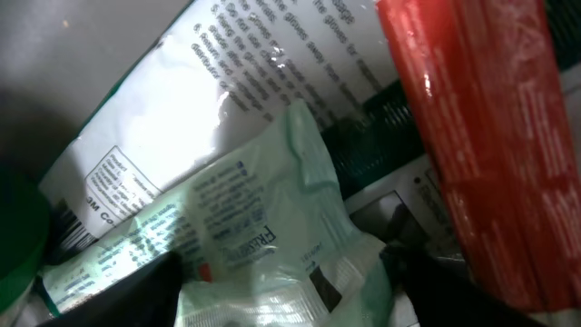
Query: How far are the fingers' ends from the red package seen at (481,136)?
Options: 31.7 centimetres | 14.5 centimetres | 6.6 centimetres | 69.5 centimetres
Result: 6.6 centimetres
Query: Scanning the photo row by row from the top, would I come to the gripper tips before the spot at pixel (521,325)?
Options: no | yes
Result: yes
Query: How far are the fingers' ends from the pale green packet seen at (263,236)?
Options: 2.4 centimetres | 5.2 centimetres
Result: 2.4 centimetres
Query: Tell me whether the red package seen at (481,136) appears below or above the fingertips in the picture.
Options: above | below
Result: above
